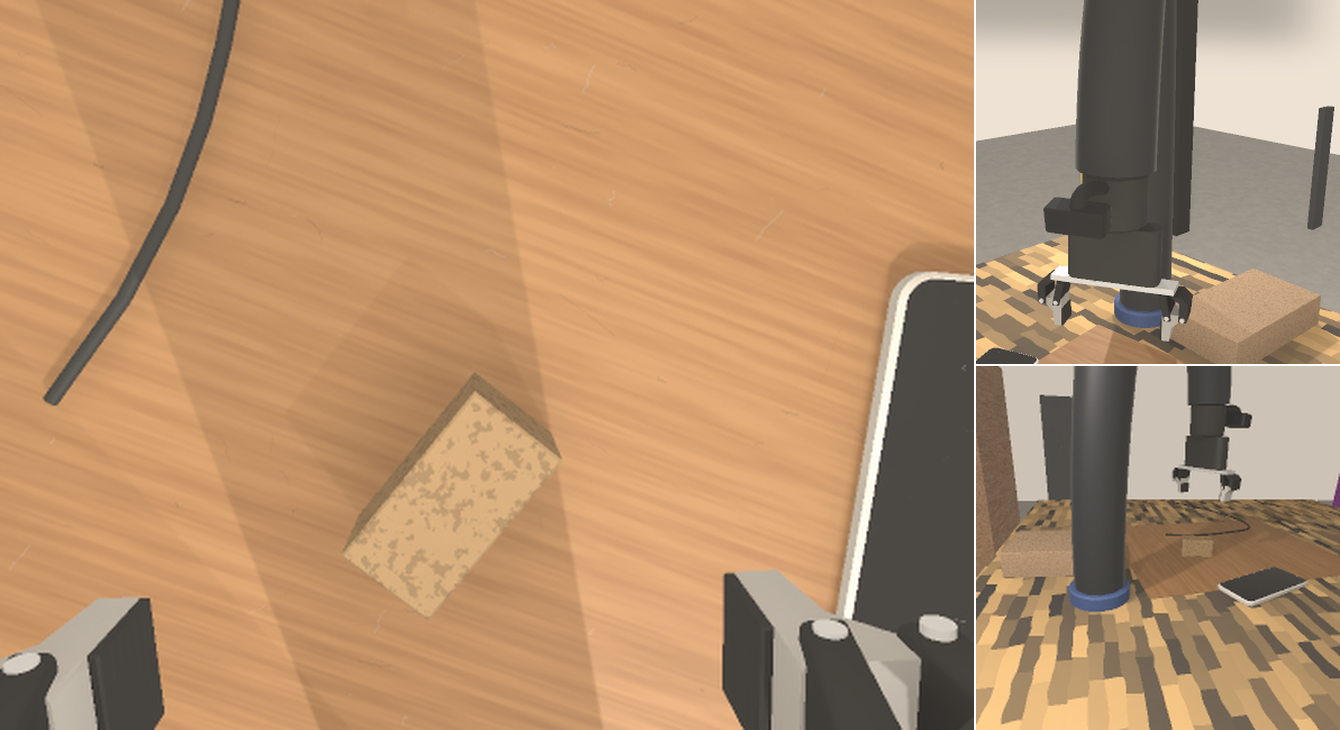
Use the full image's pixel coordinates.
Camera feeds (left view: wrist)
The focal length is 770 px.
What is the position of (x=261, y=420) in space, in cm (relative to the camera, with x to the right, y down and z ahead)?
(-7.4, 1.8, 25.2)

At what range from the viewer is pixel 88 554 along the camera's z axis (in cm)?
25.8

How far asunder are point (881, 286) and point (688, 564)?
0.362ft

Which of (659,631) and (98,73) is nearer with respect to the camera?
(98,73)

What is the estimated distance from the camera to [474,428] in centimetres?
21.7

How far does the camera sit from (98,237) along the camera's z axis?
0.796 feet

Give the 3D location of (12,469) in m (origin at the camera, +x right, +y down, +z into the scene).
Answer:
(-0.156, 0.034, 0.253)

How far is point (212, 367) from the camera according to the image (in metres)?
0.249

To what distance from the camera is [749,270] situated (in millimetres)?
247

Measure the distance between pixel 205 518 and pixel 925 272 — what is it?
0.244 meters

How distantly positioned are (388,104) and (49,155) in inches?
4.17

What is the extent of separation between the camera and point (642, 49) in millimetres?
237

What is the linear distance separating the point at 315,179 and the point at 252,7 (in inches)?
2.11

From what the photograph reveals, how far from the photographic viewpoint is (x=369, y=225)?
0.798 feet

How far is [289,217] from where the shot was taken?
0.243 meters

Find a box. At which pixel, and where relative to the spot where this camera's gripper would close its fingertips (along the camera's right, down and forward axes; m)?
[451,497], offset (-0.002, -0.011, 0.085)
